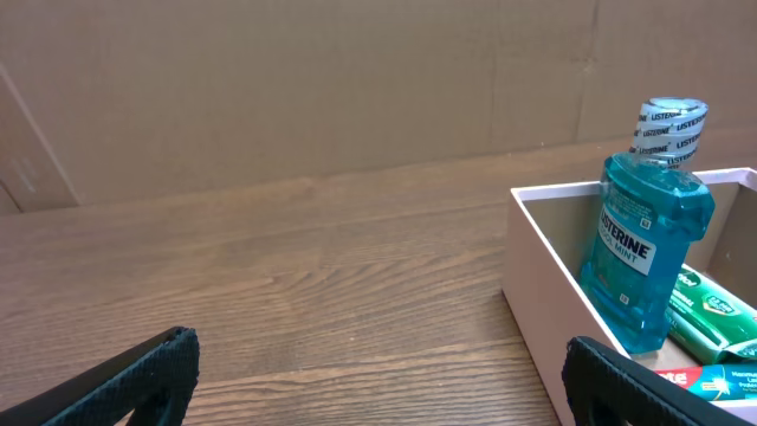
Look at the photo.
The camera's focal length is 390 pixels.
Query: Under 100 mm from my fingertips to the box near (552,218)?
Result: No
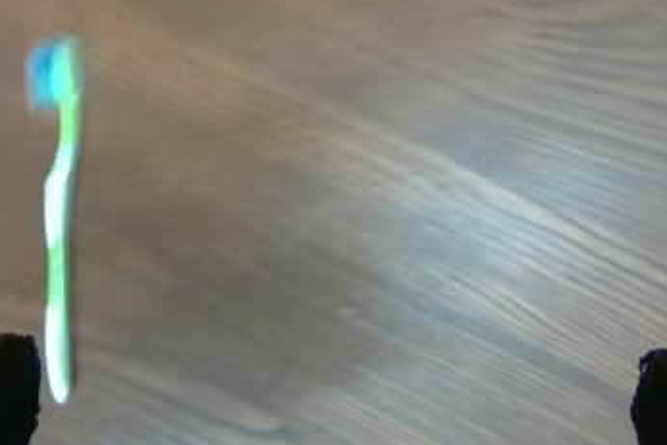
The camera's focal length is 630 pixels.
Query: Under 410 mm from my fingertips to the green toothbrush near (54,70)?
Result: Yes
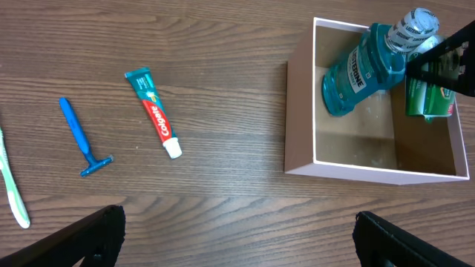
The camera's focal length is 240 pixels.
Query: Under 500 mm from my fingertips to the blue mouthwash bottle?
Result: Yes
